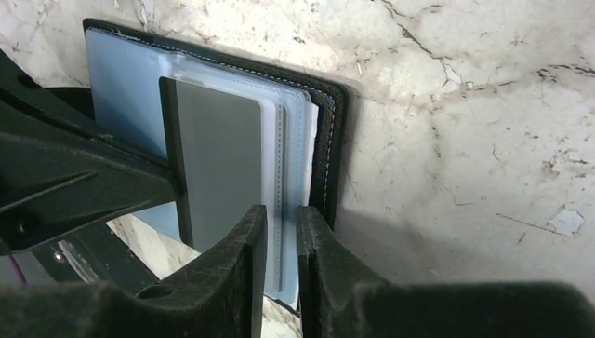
1. How far is the surface at x=304, y=70 from the surface at x=277, y=187? Report lengths in centimetres.
4.4 centimetres
2. Say how far the surface at x=257, y=180 is from the surface at x=398, y=266. Report lengths in centimetres.
6.1 centimetres
3. Find the real distance, not the image one, between the surface at x=65, y=141 and the surface at x=210, y=111. Report lengths in centimetres.
6.3 centimetres
4. How far from the camera would you say the surface at x=210, y=111 is? Report lengths in centimetres.
16.0 centimetres
5. Please report the distance between the lens and the surface at x=277, y=187. Report lengths in centimetres.
15.2 centimetres
6. closer to camera: the surface at x=92, y=201 or the surface at x=304, y=70?
the surface at x=304, y=70
